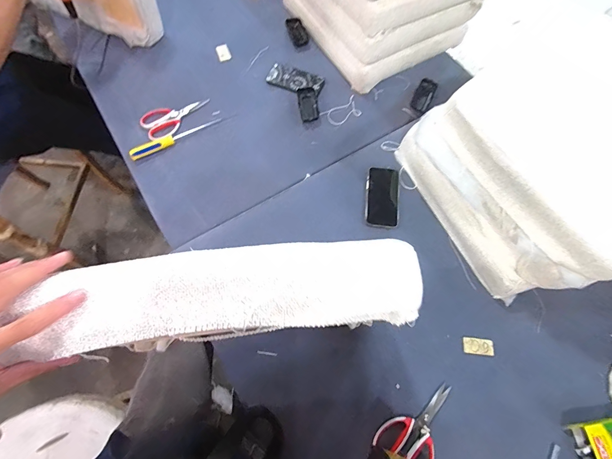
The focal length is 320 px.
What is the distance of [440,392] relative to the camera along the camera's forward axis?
65.1 centimetres

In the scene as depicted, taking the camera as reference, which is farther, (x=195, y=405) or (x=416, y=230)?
(x=416, y=230)

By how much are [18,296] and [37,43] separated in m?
2.069

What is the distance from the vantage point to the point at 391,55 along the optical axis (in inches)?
35.06

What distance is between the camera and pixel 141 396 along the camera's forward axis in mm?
586

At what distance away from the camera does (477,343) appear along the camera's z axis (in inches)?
26.98

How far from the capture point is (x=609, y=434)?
605 mm

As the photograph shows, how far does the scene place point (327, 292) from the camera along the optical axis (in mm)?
301

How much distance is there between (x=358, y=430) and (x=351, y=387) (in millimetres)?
76

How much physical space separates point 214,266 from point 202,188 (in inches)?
21.96

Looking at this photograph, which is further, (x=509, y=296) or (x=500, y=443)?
(x=509, y=296)

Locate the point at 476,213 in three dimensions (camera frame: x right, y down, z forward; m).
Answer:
(0.368, -0.035, 0.686)

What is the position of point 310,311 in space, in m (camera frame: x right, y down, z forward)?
(0.004, 0.076, 0.297)

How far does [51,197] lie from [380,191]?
1777 mm

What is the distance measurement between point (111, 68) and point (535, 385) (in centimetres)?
141.3

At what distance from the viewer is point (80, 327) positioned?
289 mm

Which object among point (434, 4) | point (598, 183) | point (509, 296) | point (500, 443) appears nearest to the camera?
point (598, 183)

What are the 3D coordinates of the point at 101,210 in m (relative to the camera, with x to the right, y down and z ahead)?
(-1.012, -0.092, 1.581)

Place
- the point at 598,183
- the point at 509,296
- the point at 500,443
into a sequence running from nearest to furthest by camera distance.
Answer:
the point at 598,183
the point at 500,443
the point at 509,296

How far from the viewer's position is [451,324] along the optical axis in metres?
0.705

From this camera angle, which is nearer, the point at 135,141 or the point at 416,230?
the point at 416,230

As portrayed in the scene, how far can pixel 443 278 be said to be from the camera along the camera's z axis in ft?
2.427

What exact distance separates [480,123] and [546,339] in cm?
48.5
